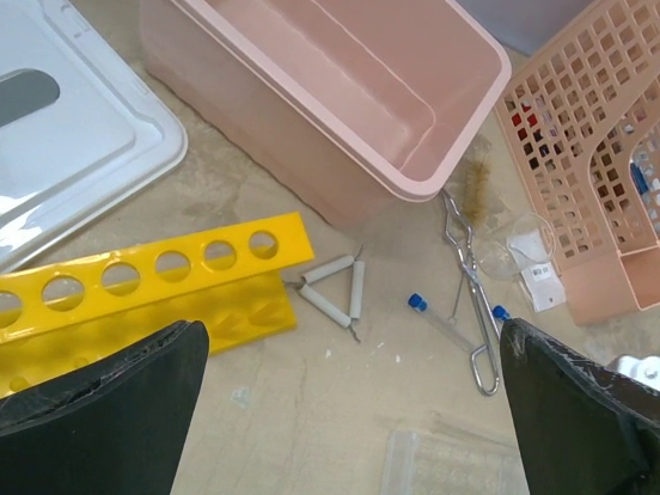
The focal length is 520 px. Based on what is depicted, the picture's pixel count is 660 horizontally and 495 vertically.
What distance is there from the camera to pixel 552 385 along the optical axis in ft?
0.33

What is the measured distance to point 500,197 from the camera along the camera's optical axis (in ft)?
2.00

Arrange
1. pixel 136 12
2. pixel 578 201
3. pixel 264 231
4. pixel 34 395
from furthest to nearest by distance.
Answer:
pixel 578 201 → pixel 136 12 → pixel 264 231 → pixel 34 395

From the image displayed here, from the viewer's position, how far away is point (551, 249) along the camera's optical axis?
60.8 cm

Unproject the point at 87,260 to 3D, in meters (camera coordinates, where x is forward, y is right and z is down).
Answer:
(0.325, -0.146, 0.008)

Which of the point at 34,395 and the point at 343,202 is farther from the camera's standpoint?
the point at 343,202

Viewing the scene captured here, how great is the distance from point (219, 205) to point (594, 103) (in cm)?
40.8

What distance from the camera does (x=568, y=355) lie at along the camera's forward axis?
10.5 centimetres

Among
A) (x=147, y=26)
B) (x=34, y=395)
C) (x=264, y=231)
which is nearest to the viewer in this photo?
(x=34, y=395)

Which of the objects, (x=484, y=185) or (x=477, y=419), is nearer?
(x=477, y=419)

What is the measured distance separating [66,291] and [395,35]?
0.38 meters

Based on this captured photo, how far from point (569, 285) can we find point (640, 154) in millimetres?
216

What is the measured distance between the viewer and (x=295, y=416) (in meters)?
0.43

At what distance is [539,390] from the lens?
0.11 meters

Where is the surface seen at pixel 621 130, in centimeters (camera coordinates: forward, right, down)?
(58.7, 35.2, -14.1)

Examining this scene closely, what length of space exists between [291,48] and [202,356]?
0.47 meters

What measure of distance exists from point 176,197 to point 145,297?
0.15 metres

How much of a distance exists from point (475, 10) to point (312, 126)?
1.462 ft

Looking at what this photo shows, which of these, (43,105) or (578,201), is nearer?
(43,105)

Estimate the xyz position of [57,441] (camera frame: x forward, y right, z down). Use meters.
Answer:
(0.083, -0.042, 0.030)

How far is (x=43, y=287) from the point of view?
12.30 inches

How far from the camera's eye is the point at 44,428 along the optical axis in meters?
0.08

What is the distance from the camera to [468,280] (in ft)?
1.80
